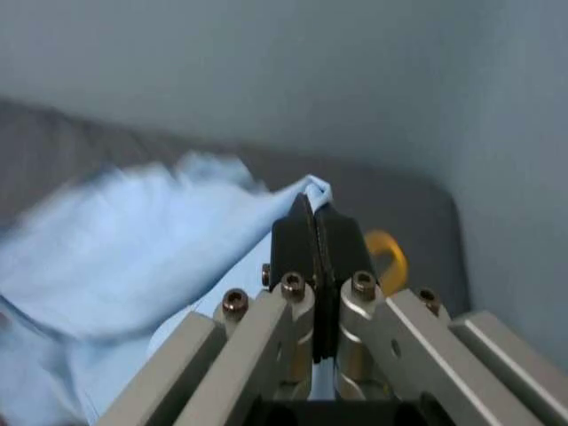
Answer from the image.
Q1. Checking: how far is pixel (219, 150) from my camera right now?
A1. I'd say 67.6cm.

